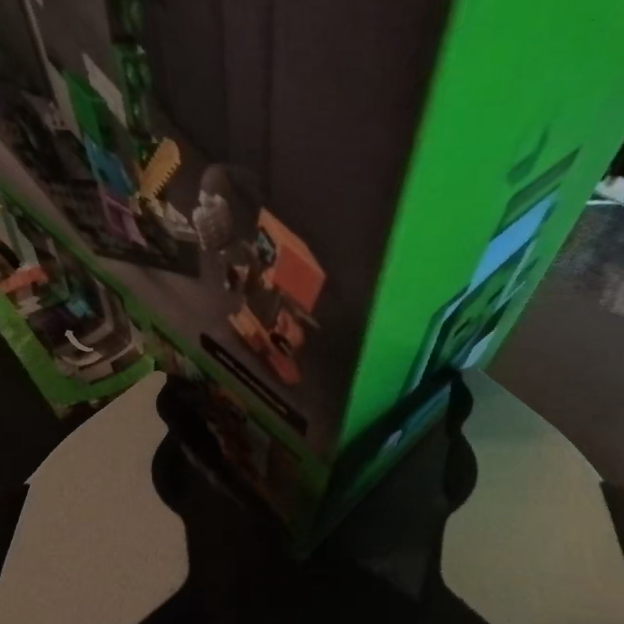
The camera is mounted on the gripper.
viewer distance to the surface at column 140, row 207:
10.1 cm
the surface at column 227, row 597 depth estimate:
13.8 cm
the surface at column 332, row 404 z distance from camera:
8.8 cm
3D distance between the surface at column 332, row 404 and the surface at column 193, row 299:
3.6 cm
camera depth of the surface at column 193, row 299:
10.4 cm
